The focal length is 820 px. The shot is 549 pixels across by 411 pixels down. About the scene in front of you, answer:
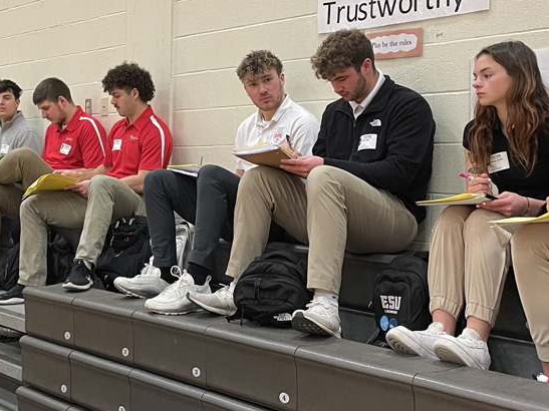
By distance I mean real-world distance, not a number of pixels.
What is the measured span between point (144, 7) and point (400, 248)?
6.83 feet

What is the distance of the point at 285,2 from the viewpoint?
11.4ft

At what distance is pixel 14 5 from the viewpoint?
198 inches

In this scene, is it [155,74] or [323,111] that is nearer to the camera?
[323,111]

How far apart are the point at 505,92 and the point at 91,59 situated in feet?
8.88

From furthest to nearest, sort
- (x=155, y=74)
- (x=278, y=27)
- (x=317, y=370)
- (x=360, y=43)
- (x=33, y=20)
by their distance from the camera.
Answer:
(x=33, y=20) > (x=155, y=74) > (x=278, y=27) > (x=360, y=43) > (x=317, y=370)

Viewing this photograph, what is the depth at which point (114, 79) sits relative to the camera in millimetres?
3797

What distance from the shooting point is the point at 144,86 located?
3.86 m

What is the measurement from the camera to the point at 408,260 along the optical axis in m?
2.43

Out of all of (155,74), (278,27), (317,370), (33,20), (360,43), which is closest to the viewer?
(317,370)

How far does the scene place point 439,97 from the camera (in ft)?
9.81

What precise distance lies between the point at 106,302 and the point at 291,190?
0.80m

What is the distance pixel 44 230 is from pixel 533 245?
226 cm

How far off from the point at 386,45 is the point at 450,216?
108 cm

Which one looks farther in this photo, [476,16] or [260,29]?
[260,29]

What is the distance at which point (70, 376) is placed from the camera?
299 centimetres

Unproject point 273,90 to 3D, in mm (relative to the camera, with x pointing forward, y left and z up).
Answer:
(3209, 5, 449)

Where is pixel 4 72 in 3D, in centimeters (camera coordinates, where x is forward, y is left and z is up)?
(513, 173, 85)

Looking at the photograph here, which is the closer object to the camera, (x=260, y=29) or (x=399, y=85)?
(x=399, y=85)

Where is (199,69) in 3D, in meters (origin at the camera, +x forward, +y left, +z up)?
(3.91, 0.36, 0.65)

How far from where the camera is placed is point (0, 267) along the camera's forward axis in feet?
12.6

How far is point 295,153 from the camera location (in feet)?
8.69

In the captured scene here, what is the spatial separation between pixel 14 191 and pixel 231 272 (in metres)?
1.79
